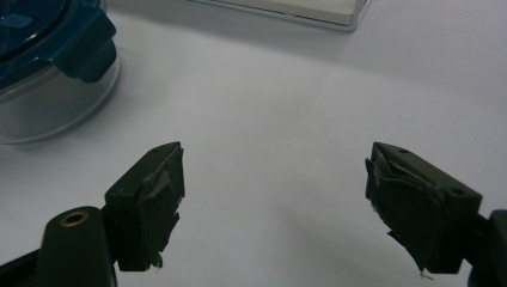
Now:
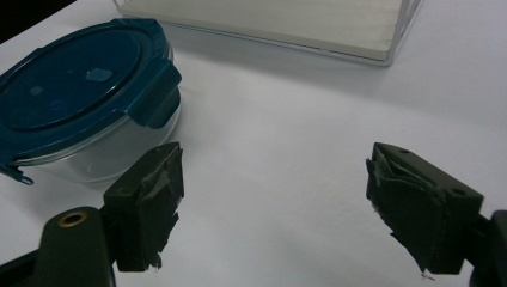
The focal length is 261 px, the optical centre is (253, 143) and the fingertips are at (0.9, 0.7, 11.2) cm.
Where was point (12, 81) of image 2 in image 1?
out of view
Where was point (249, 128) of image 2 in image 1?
[200, 89]
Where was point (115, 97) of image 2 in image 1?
[37, 45]
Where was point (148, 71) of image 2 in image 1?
[77, 19]
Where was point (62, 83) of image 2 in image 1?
out of view
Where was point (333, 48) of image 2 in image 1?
[295, 12]
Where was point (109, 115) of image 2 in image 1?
[30, 63]
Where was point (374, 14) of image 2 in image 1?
out of view
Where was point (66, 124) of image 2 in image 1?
out of view
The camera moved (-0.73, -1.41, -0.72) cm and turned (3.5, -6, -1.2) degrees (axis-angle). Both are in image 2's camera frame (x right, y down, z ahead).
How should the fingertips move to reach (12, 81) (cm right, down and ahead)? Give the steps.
Match in image 1: out of view, so can't triangulate
Depth by eye ≈ 19.9 cm
Right of the camera = (x − centre x) × depth ÷ focal length = (12 − 253) × 19.9 ÷ 261 = -18.4 cm
Down from the camera = (y − centre y) × depth ÷ focal length = (81 − 143) × 19.9 ÷ 261 = -4.7 cm
From the fingertips = (right, down, depth) − fingertips = (-18.4, -4.7, 19.9) − (0.9, 0.7, 11.2) = (-19.3, -5.4, 8.7) cm
Would closing now pinch that exact spot? no
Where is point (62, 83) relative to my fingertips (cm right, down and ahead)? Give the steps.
Match in image 1: out of view, so can't triangulate
Depth by eye ≈ 18.3 cm
Right of the camera = (x − centre x) × depth ÷ focal length = (62 − 253) × 18.3 ÷ 261 = -13.4 cm
Down from the camera = (y − centre y) × depth ÷ focal length = (83 − 143) × 18.3 ÷ 261 = -4.2 cm
From the fingertips = (right, down, depth) − fingertips = (-13.4, -4.2, 18.3) − (0.9, 0.7, 11.2) = (-14.3, -4.9, 7.1) cm
Would closing now pinch that exact spot? no
